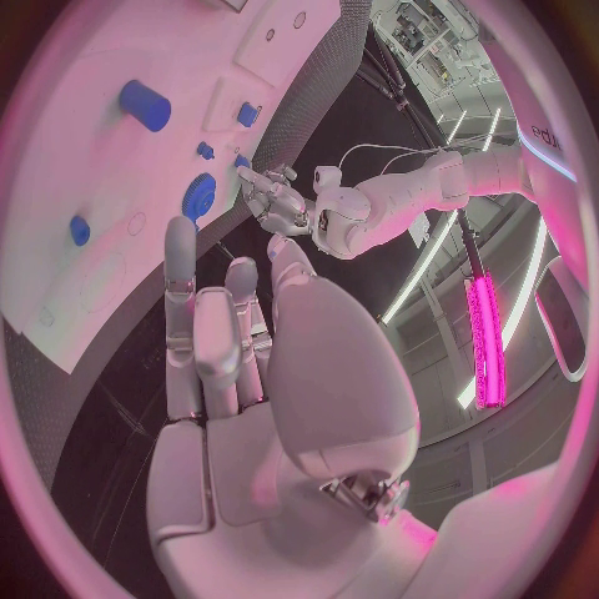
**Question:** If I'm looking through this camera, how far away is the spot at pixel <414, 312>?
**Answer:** about 2.770 metres

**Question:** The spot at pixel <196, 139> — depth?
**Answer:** about 0.139 metres

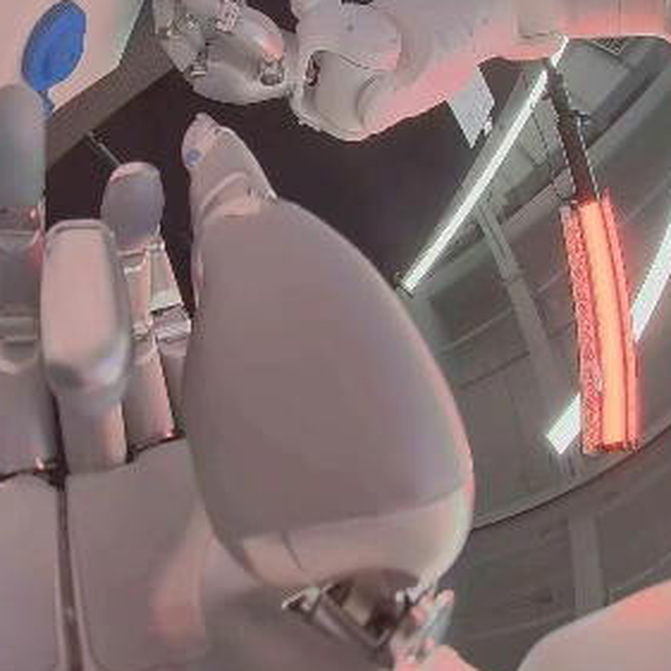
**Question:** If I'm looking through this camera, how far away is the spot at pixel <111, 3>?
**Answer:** about 0.167 metres

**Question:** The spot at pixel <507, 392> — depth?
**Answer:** about 2.915 metres

